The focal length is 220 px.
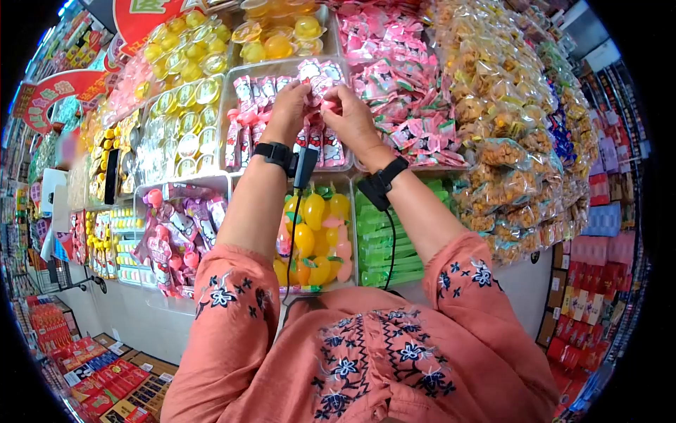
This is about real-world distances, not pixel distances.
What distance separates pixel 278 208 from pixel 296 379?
23.9cm

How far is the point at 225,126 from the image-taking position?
49.5 cm

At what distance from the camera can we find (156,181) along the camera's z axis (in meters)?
0.43

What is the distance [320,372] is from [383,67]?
598mm

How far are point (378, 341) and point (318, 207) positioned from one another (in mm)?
370

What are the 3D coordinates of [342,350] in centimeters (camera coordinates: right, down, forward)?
(2.0, 16.7, 21.7)

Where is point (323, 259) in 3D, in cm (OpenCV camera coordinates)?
(-0.6, 12.5, 53.8)

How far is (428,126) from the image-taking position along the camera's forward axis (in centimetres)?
44.4

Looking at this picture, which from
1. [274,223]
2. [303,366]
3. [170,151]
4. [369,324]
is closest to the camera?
[303,366]

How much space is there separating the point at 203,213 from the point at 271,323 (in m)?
0.28

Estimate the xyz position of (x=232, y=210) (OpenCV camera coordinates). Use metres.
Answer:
(-0.130, 0.001, 0.282)

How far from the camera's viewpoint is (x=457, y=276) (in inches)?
9.31

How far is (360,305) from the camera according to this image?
0.39m

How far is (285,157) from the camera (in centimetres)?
33.0

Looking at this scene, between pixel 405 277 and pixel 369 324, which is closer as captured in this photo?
pixel 369 324

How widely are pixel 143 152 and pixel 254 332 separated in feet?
1.88

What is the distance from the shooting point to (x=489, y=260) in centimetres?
25.1

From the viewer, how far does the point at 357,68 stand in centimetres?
49.6

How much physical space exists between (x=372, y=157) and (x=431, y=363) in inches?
11.57

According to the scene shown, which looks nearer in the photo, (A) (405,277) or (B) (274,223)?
(B) (274,223)

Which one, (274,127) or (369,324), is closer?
(369,324)

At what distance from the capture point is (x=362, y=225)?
54.5 centimetres

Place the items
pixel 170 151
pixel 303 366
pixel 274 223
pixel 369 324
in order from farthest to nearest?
pixel 170 151 → pixel 274 223 → pixel 369 324 → pixel 303 366
